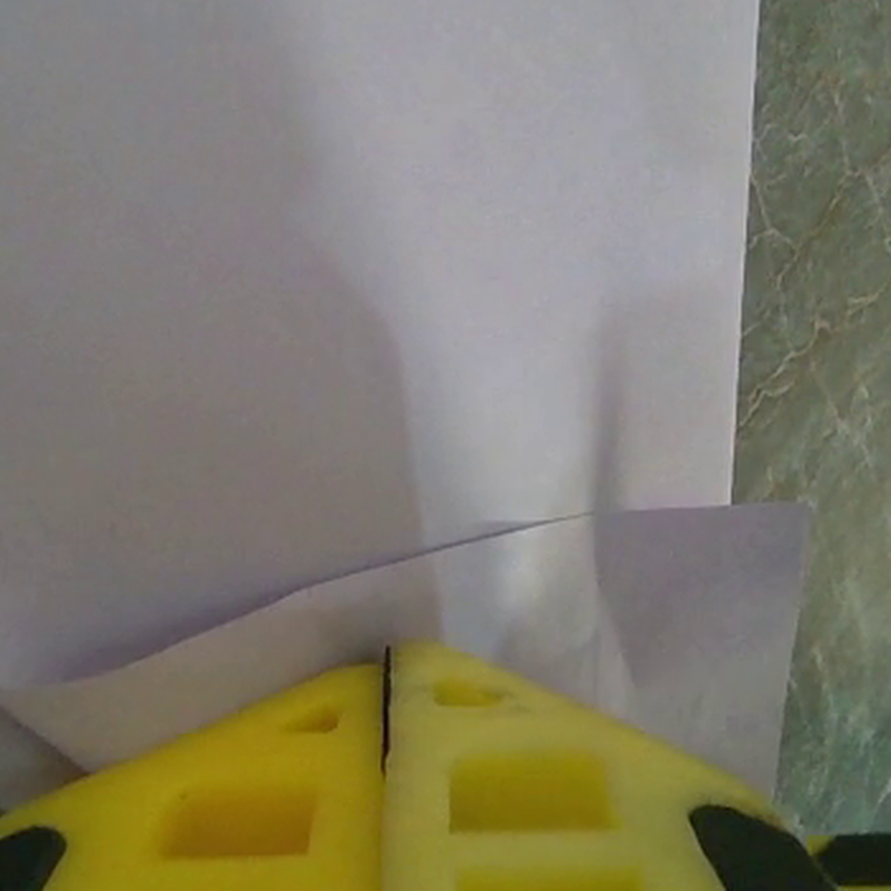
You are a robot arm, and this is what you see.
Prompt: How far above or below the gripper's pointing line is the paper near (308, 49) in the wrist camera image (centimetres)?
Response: up by 6 cm

